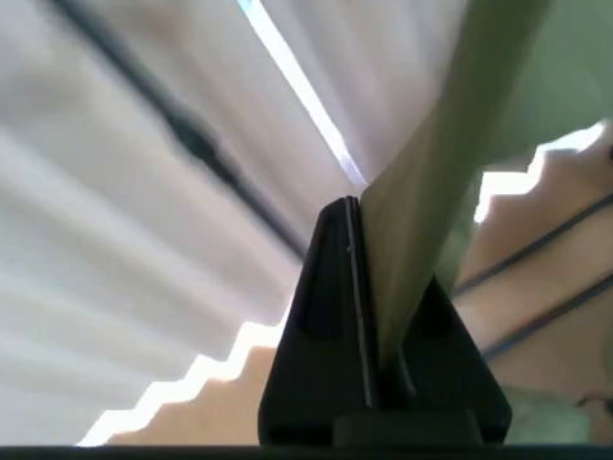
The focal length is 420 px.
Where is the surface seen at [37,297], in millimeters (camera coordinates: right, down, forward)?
(-443, 111, 703)

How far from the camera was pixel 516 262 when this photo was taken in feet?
3.132

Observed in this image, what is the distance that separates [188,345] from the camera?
942mm

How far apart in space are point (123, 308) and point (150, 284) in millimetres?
86

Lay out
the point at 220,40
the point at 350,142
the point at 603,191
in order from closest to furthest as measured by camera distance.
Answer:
the point at 220,40 → the point at 350,142 → the point at 603,191

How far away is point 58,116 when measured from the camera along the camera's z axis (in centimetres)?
52.1

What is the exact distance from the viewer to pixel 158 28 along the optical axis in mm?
501

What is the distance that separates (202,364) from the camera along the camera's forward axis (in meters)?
1.011

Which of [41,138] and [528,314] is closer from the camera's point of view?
[41,138]

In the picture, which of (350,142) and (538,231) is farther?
(538,231)

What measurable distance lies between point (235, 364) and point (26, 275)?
54.9 cm

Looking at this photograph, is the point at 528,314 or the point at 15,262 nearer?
the point at 15,262

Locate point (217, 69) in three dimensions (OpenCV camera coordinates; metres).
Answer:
(-0.116, -0.212, 0.553)

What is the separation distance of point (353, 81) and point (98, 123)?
0.360 metres

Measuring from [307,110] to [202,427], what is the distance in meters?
0.966

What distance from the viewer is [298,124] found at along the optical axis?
645 mm

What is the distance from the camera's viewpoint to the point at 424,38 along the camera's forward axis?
0.630 metres

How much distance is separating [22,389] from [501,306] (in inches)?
39.87

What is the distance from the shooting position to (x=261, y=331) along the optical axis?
1004 mm

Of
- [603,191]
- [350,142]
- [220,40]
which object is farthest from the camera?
[603,191]

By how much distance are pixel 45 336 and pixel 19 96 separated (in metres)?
0.457

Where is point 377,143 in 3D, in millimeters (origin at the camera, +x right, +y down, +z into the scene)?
(128, -156, 741)

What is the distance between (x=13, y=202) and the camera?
57.2 cm
